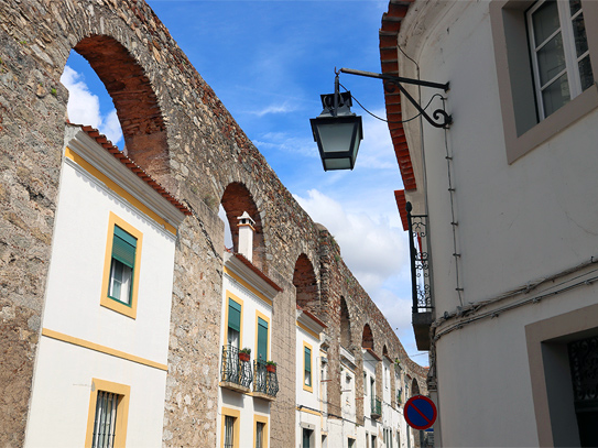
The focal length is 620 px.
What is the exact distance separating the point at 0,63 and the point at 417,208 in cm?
880

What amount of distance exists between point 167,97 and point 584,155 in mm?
8335

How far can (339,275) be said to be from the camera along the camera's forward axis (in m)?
22.1

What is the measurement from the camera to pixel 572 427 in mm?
4091

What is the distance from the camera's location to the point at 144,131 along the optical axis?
11.0m

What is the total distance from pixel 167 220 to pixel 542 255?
7072 mm

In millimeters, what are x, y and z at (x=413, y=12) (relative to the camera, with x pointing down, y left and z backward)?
(-2164, -1172, -6320)

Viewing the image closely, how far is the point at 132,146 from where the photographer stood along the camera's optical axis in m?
11.2

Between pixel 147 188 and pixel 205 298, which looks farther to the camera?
pixel 205 298

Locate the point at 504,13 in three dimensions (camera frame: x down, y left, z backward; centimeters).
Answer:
(-174, -170, -510)

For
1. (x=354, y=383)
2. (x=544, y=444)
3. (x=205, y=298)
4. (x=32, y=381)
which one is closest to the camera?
(x=544, y=444)

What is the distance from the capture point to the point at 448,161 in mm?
5899

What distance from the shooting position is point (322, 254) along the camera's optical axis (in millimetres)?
20799

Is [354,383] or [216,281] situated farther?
[354,383]

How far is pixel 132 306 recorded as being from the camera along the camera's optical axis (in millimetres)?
8986

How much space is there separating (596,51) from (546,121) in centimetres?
57

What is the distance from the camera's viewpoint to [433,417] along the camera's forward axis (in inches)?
323

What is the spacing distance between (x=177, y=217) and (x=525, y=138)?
275 inches

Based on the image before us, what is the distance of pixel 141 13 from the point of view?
10.5m

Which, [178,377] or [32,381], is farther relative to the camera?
[178,377]

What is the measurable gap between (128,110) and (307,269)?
10.3 meters

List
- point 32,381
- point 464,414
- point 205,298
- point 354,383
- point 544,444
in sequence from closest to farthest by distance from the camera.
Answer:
point 544,444 < point 464,414 < point 32,381 < point 205,298 < point 354,383

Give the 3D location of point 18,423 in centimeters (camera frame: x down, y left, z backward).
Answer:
(205, 289, -634)
